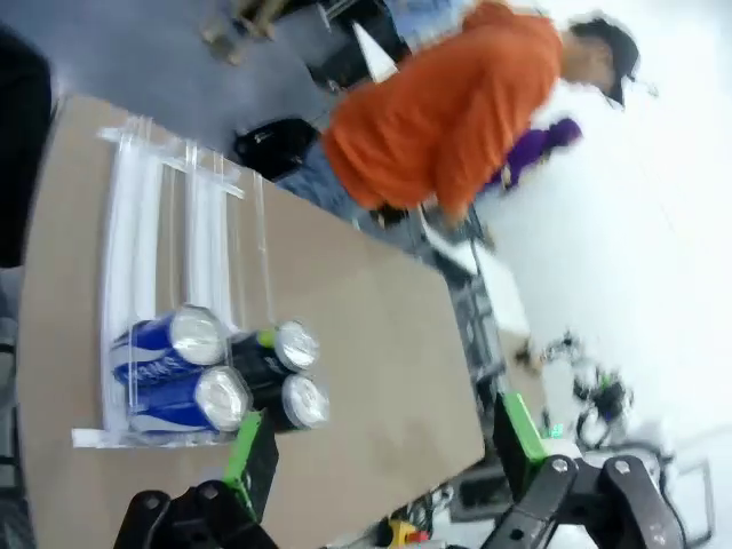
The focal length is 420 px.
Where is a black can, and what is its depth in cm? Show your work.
Position in the image: (295, 405)
Edges: (282, 385), (304, 429)
Apparent size = √((304 − 282)² + (429 − 385)²) = 49 px
True size ≈ 4.7 cm
Depth = focal length × true size ÷ apparent size = 420 × 4.7 ÷ 49 = 40.3 cm
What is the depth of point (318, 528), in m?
0.516
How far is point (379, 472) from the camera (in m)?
0.688
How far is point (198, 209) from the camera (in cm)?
53.8
